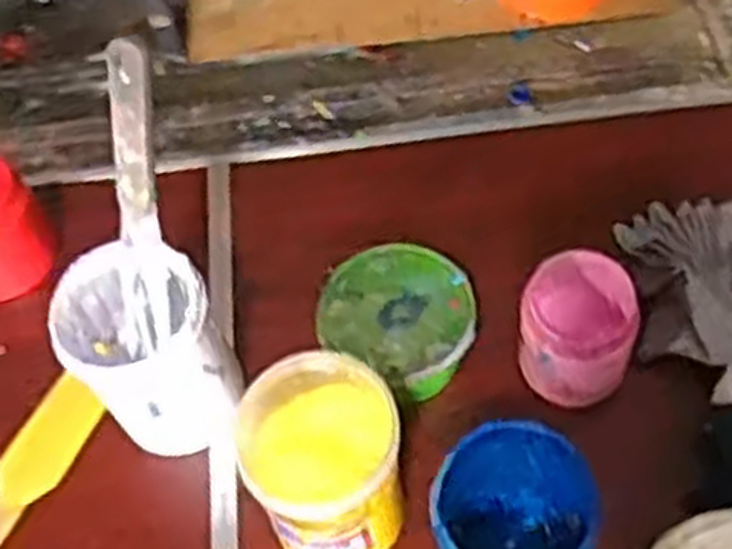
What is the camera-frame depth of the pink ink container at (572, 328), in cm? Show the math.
Opposite edges: (579, 248), (579, 409)
Physical size across the view ≈ 11.9 cm
Size in pixels = 409 − 248 = 161 px
Focal length ≈ 1080 px
Distance = focal length × physical size ÷ size in pixels = 1080 × 11.9 ÷ 161 = 79.8 cm
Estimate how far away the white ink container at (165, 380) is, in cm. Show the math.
Opposite edges: (163, 241), (163, 457)
Physical size across the view ≈ 15.2 cm
Size in pixels = 457 − 241 = 216 px
Distance = focal length × physical size ÷ size in pixels = 1080 × 15.2 ÷ 216 = 76.0 cm
